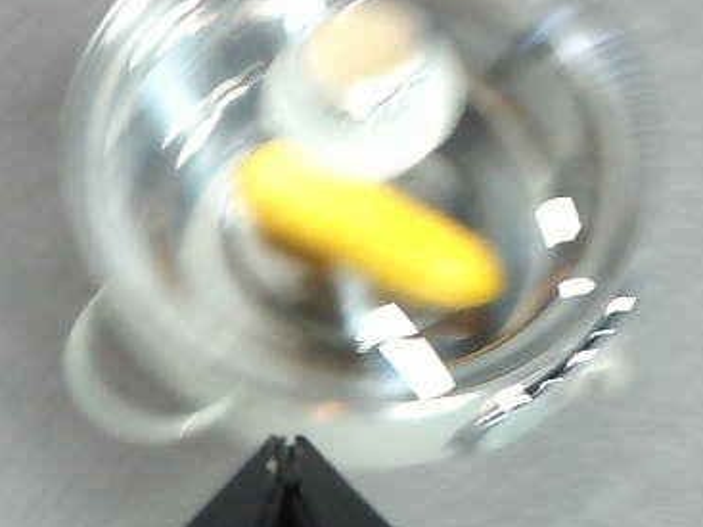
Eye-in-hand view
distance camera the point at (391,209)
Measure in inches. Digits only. 15.5
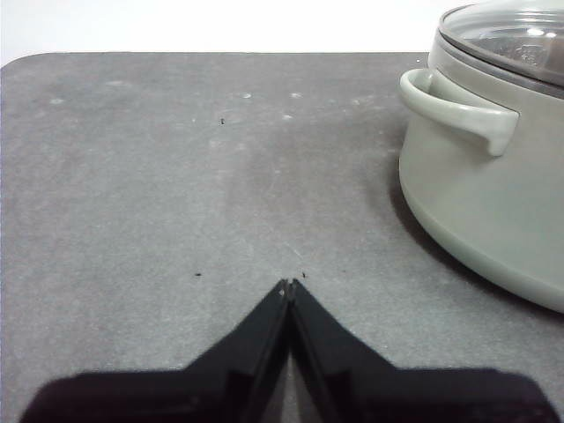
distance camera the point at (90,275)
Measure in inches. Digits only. 10.6
